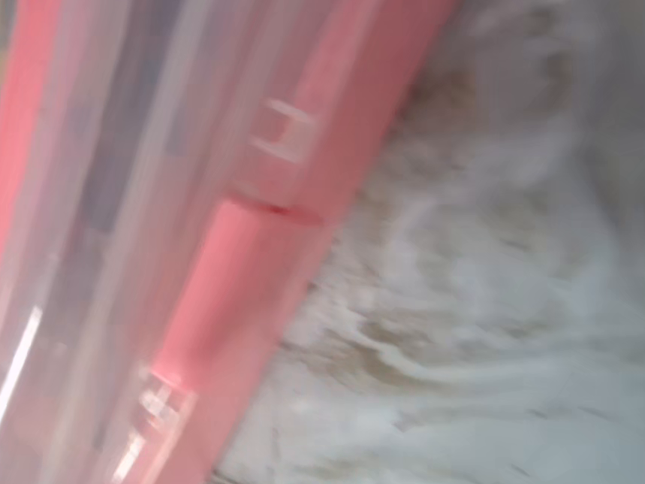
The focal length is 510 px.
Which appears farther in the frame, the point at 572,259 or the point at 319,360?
the point at 319,360

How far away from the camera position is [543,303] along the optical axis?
0.180 m

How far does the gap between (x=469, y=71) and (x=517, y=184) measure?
0.037 m

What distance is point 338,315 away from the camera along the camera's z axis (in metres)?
0.203

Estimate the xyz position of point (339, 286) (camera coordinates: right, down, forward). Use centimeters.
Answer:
(0.4, 1.6, 20.3)

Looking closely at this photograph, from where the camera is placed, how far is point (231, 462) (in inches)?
8.55

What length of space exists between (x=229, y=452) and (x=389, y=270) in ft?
0.330

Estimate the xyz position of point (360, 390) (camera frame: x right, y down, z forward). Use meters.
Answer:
(0.012, 0.052, 0.198)

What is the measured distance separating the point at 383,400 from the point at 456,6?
0.125m

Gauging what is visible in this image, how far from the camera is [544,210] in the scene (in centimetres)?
18.1

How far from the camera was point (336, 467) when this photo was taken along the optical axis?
0.200 metres

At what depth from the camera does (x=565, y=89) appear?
0.594ft

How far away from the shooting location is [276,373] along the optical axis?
211 mm

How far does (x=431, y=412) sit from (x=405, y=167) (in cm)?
7.9

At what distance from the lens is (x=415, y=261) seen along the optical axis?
0.194m

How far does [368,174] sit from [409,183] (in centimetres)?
1.4

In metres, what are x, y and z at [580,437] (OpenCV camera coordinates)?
(0.070, 0.054, 0.174)

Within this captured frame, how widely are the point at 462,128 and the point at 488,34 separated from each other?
0.027 metres

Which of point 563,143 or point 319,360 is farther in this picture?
point 319,360

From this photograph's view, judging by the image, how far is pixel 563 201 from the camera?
7.07 inches
